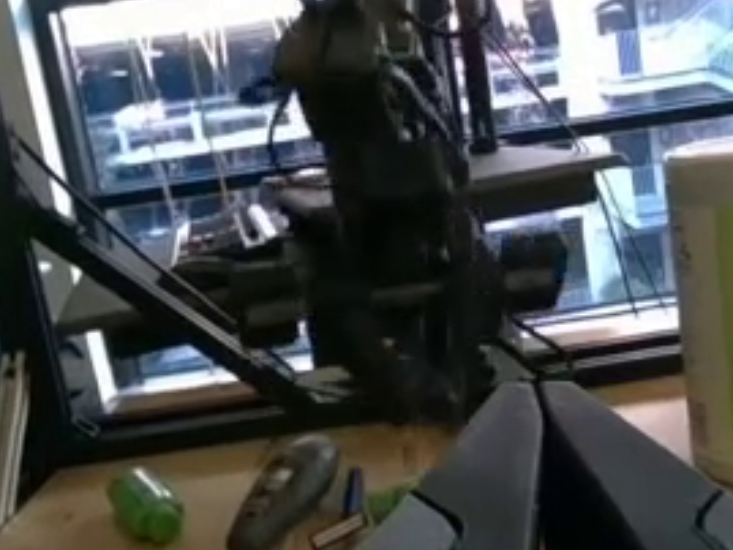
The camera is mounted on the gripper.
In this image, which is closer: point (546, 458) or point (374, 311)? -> point (546, 458)
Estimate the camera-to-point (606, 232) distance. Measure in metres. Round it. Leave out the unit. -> 3.46
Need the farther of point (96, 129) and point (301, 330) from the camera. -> point (96, 129)
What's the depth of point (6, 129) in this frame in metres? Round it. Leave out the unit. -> 0.73
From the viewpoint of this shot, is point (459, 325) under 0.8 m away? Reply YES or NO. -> YES
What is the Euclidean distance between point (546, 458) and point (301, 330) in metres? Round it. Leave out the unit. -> 0.42
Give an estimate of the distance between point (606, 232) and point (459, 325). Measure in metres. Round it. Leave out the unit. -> 3.13
